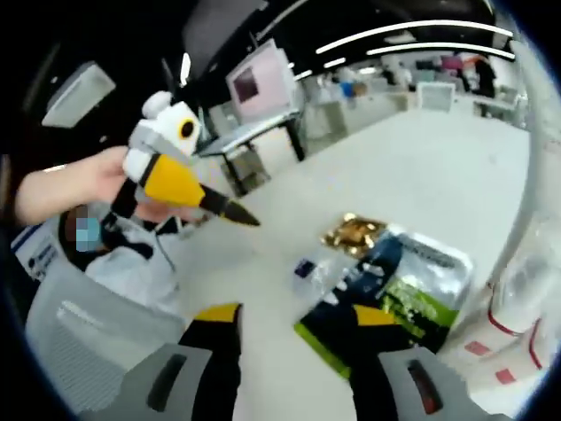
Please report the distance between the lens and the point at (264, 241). 27.0 cm.
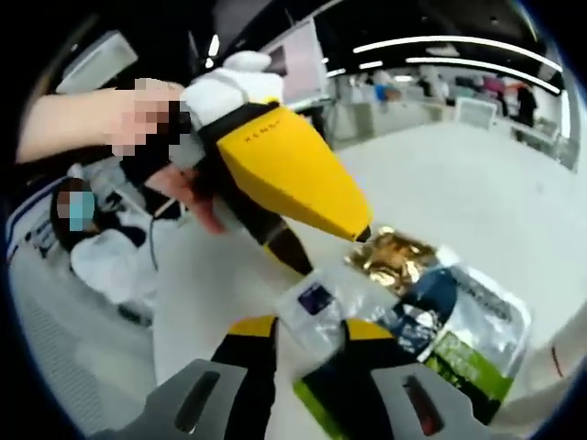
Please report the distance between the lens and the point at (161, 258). 24.9 cm.
